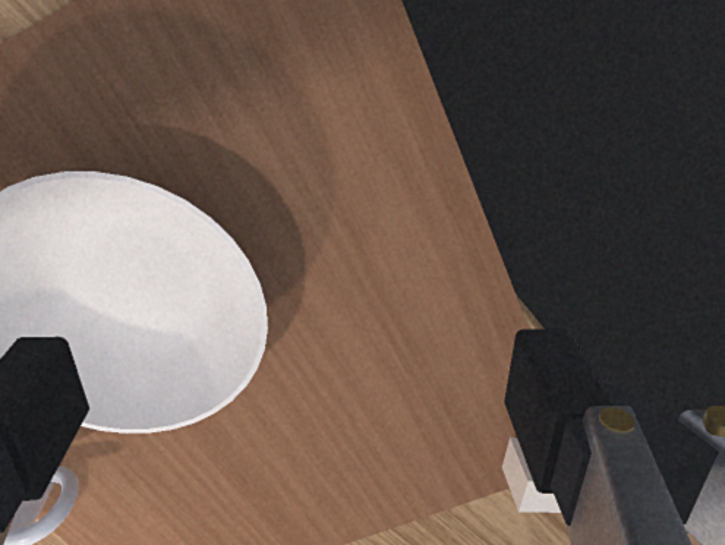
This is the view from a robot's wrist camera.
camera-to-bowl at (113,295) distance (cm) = 31.1
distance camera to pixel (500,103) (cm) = 113.4
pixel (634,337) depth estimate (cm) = 145.3
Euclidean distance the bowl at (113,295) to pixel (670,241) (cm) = 132.8
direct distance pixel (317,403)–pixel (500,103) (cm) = 93.3
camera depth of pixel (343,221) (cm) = 30.4
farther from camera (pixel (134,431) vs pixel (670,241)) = pixel (670,241)
